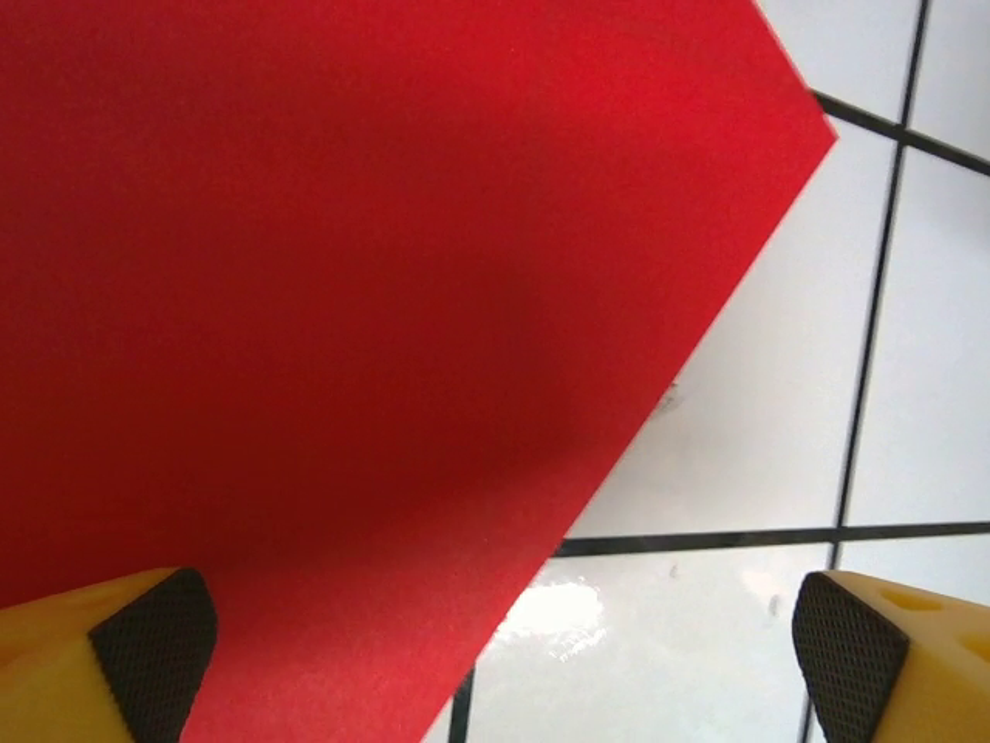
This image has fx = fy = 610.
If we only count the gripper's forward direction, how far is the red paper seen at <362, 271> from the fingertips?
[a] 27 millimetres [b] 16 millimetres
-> [a] 27 millimetres
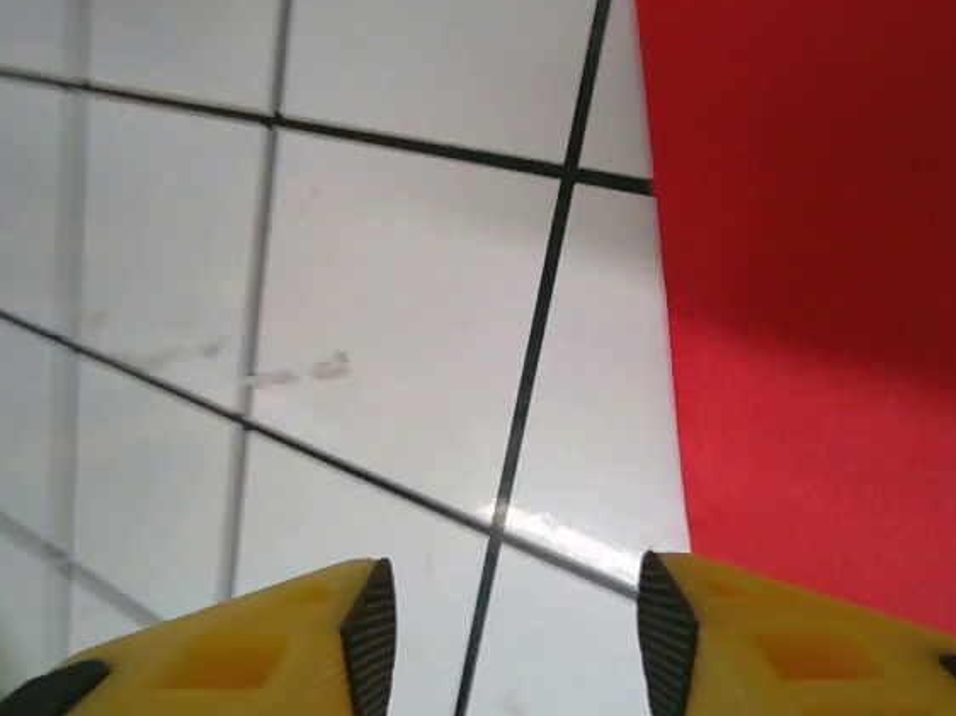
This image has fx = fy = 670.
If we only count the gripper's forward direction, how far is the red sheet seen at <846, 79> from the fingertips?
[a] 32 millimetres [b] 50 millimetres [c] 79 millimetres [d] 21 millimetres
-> [c] 79 millimetres
